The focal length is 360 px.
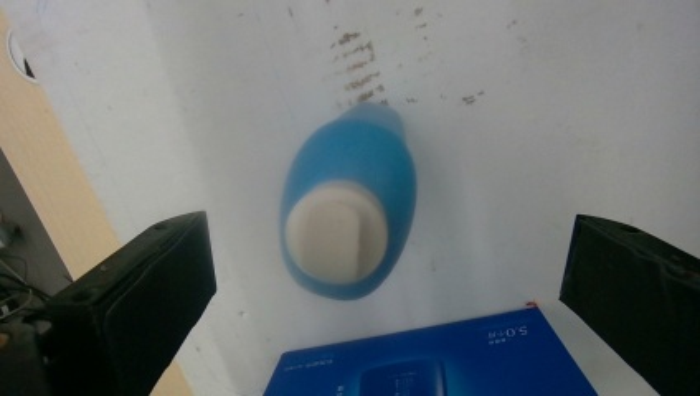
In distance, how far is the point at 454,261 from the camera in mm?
312

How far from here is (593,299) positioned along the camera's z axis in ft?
0.268

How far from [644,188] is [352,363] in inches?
10.88

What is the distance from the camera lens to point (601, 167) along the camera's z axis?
27.8 cm

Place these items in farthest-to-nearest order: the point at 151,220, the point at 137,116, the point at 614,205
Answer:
the point at 151,220
the point at 137,116
the point at 614,205

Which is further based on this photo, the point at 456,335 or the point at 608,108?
the point at 456,335

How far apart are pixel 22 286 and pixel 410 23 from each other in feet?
5.362

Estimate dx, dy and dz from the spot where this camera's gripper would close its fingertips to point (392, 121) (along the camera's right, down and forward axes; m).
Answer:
(0.024, -0.069, 0.172)

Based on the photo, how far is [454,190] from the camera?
29.5 centimetres

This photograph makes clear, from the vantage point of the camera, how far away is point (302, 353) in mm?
344

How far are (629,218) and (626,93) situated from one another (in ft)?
0.326

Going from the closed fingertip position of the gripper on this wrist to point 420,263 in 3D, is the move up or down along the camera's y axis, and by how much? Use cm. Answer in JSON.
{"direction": "down", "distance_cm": 5.0}

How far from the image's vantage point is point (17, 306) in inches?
48.32

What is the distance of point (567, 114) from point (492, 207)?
89 mm

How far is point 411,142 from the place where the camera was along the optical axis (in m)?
0.289

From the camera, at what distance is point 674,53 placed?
252mm

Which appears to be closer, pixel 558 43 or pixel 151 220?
pixel 558 43

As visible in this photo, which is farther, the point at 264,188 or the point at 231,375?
the point at 231,375

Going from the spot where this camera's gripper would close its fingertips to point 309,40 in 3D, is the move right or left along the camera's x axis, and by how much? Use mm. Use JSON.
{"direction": "left", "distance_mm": 41}

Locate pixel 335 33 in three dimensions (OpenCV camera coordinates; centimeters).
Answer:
(-1.1, -12.6, 27.3)

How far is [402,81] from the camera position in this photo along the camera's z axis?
0.277m

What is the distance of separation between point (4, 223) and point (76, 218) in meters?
1.279

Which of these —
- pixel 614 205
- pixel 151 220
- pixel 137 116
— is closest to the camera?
pixel 614 205

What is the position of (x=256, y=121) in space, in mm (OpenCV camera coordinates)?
(-78, -64, 298)

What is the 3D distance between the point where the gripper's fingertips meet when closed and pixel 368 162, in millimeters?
25

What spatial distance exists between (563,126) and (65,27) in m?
0.409

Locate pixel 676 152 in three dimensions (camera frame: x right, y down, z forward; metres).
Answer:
(0.247, -0.035, 0.270)
